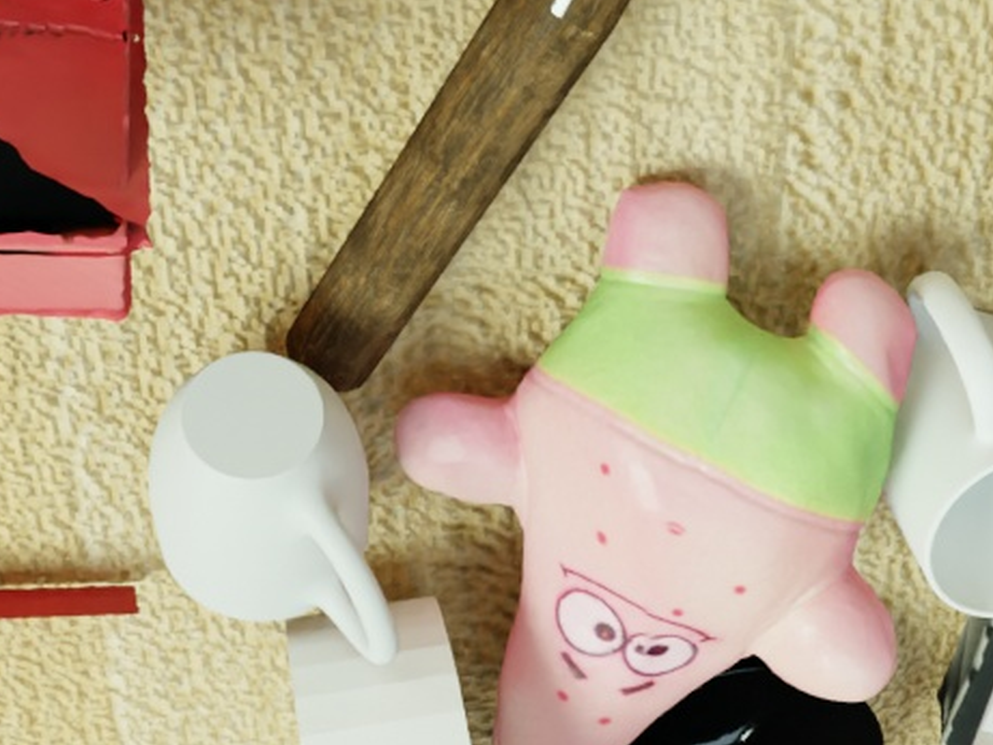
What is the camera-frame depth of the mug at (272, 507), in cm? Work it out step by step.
Edge pixels: (270, 352), (270, 621)
Real size across the view: about 8.6 cm
Apparent size = 621 - 352 = 269 px
Focal length: about 1980 px
Distance = focal length * real size / apparent size = 1980 * 8.6 / 269 = 63.3 cm
